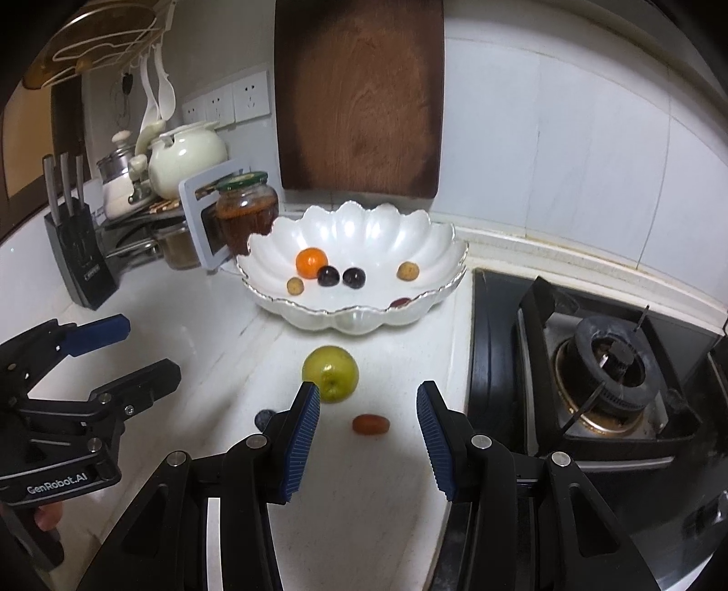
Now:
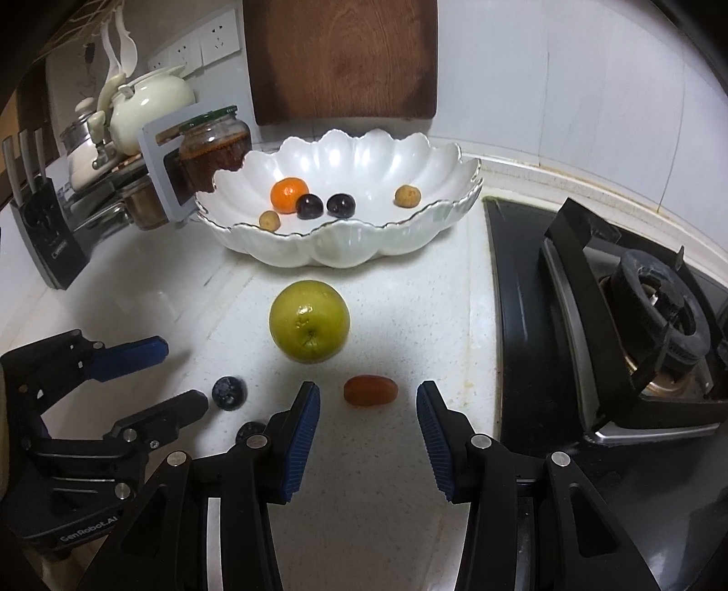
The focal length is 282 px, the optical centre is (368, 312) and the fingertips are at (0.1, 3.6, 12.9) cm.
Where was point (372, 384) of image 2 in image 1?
[372, 420]
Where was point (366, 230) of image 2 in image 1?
[375, 312]
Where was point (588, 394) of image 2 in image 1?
[531, 439]
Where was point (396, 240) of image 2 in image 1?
[397, 316]
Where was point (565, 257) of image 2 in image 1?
[529, 327]
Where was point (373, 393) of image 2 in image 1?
[372, 426]
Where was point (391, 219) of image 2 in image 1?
[394, 295]
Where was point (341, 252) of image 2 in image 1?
[355, 325]
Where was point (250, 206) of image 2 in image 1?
[278, 268]
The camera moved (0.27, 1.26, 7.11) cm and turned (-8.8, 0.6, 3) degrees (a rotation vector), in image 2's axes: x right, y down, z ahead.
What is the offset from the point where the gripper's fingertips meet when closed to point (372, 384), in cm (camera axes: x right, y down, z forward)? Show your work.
Match in image 1: (372, 420)
Lens distortion: too large to triangulate
Depth by eye ≈ 14.8 cm
Right of the camera ≈ 0.3 cm
Down from the camera ≈ 3.9 cm
From the fingertips = (right, down, depth) - fingertips = (0.3, 3.9, 14.8) - (0.1, 3.6, 12.9) = (0.2, 0.3, 1.9) cm
Between the fingers? no
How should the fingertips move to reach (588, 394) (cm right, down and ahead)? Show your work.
Match in image 1: (531, 439)
Lens distortion: too large to triangulate
Depth by eye ≈ 12.6 cm
Right of the camera ≈ 13.4 cm
Down from the camera ≈ 5.0 cm
From the fingertips = (right, down, depth) - fingertips = (13.4, 5.0, 12.6) - (0.1, 3.6, 12.9) = (13.3, 1.4, -0.3) cm
Between the fingers? no
